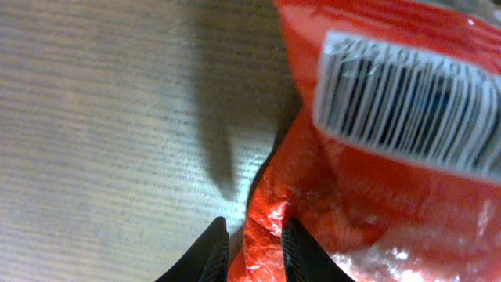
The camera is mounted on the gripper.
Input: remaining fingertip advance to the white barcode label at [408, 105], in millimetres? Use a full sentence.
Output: Along the gripper's pointing direction, the white barcode label at [408, 105] lies ahead of the fingertips by 6 millimetres.
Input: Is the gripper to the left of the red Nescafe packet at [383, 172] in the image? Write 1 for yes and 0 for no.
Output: 1
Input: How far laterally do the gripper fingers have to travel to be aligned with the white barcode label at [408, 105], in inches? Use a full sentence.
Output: Lining my fingers up with the white barcode label at [408, 105] takes a sideways move of 2.0 inches right.
